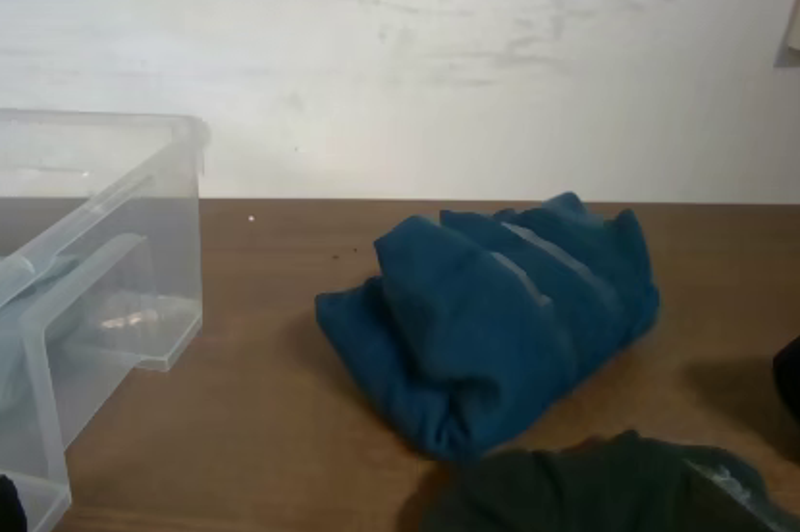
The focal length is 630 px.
1. Where would you grab the black garment at <542, 511>, its right or left side, to pull it out toward the nearest side edge of the image?
Right
2. If this photo were cut into a left photo and a right photo, which one, right or left, would the black garment at <542, 511> mostly fit into?
Right
